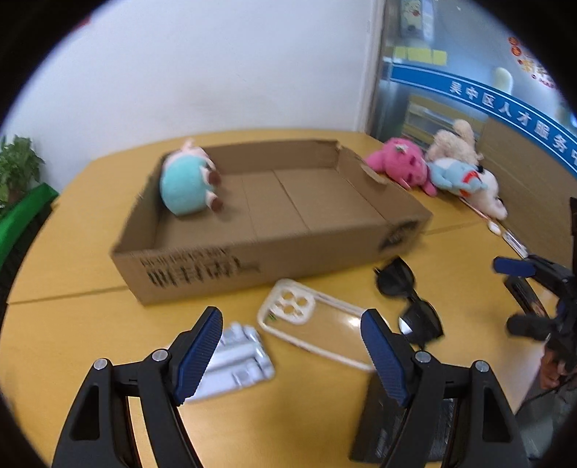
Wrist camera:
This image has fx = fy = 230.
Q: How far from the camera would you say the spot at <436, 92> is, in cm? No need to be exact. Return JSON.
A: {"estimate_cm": 65}
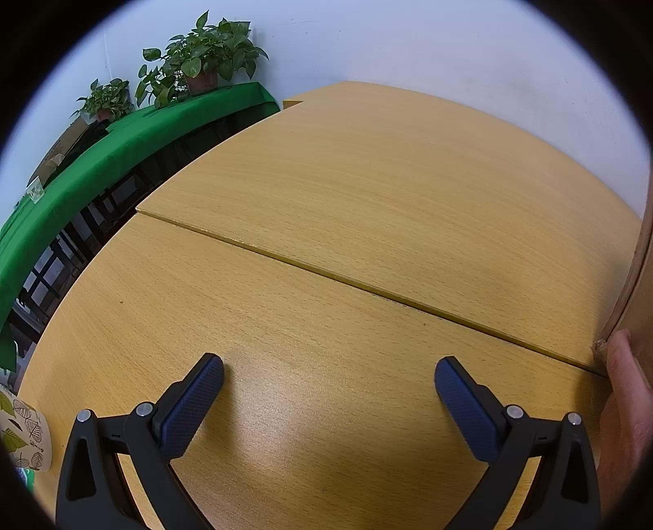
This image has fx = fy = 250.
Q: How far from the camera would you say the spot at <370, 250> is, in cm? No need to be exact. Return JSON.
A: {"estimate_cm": 16}
